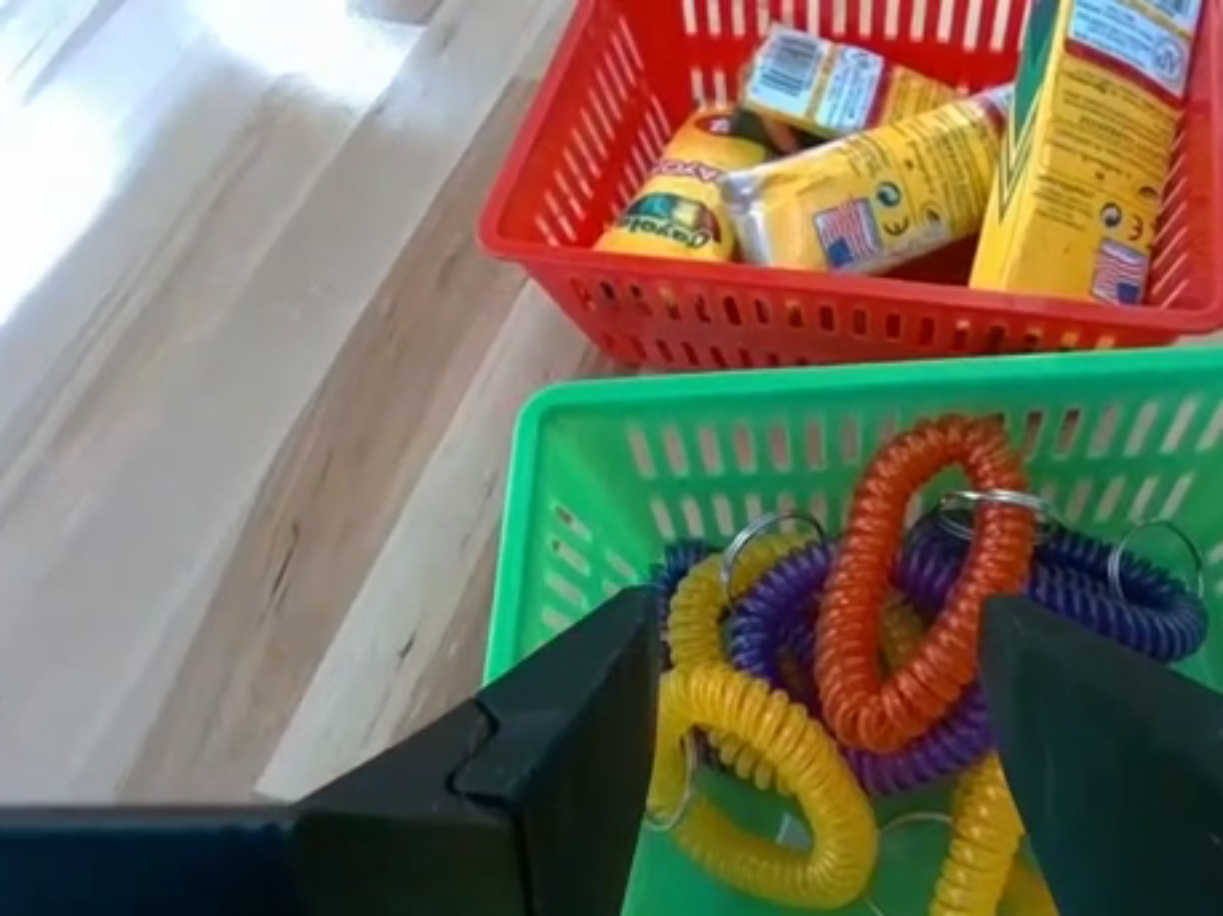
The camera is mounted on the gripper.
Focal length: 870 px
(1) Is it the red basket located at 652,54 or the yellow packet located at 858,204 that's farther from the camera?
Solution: the red basket
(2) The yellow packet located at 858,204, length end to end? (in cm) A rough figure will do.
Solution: ~6 cm
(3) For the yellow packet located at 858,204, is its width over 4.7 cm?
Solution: nope
